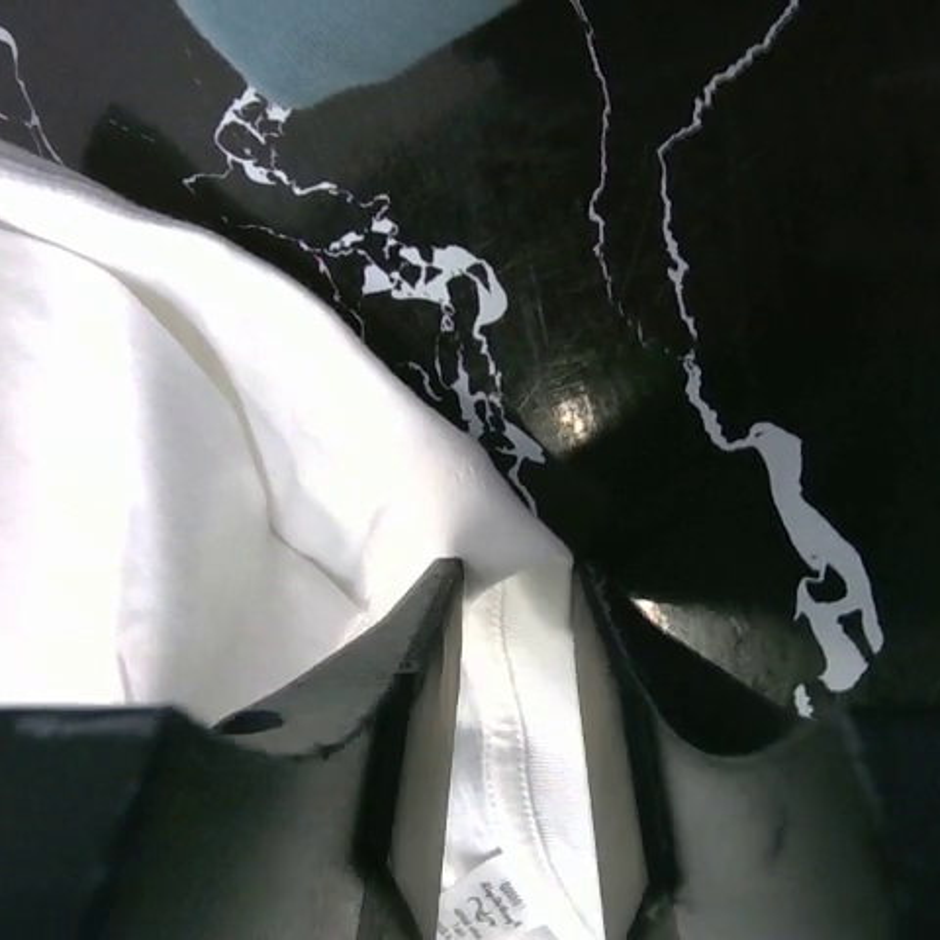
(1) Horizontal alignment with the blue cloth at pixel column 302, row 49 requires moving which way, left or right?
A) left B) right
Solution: A
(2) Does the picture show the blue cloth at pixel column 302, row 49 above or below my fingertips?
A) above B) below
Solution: A
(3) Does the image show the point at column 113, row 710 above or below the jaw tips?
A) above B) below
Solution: B
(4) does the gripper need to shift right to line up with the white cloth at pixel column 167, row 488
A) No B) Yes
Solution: A
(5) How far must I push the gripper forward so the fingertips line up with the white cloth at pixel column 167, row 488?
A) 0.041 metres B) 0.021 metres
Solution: B
